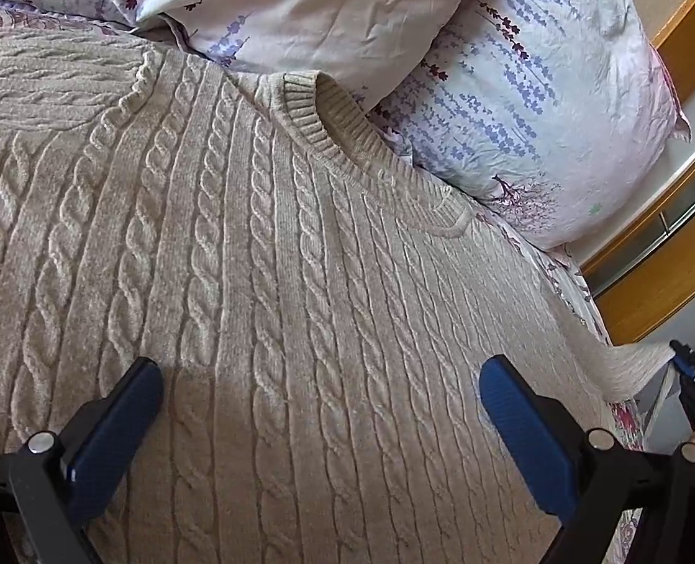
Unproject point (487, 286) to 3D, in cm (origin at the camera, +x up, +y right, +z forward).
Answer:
(-0.5, 12.1, 31.2)

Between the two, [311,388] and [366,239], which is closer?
[311,388]

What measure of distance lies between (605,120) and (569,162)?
7.2 cm

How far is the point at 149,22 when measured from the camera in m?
0.208

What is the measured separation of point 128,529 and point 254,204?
156 mm

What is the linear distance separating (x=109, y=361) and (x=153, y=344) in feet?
0.053

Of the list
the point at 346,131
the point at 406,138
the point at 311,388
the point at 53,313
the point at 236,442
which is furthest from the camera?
the point at 406,138

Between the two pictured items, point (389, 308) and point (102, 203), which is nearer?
point (102, 203)

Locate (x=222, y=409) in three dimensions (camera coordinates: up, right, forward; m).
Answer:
(-0.042, -0.039, 0.113)

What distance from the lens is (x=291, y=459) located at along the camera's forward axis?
0.118 m

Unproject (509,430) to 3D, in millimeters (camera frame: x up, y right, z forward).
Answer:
(-40, 43, 89)

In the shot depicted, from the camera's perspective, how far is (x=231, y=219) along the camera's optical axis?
16.8cm

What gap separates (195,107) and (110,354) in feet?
0.540

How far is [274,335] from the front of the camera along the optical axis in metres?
0.144

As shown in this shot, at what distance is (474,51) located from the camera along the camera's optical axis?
11.67 inches

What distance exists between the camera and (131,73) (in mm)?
175

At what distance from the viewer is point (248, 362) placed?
13.0 centimetres

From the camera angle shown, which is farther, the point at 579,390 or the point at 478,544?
the point at 579,390

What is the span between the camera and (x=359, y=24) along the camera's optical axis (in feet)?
0.751

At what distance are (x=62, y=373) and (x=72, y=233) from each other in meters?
0.051

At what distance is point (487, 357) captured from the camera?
0.243 meters

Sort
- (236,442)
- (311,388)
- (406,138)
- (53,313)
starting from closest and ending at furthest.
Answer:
(53,313) < (236,442) < (311,388) < (406,138)

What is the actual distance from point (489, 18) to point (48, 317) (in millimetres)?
392
